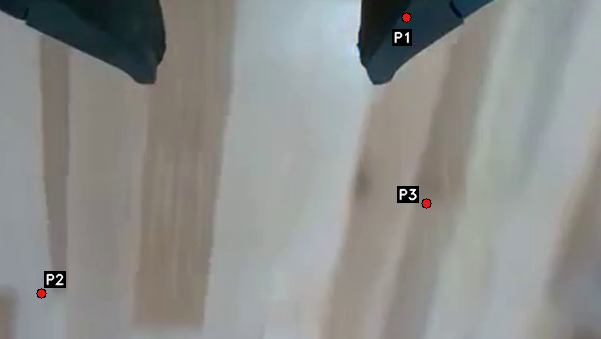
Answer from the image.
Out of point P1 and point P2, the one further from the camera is point P2.
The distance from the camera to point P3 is 33.2 cm.
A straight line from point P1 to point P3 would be 27.3 cm long.
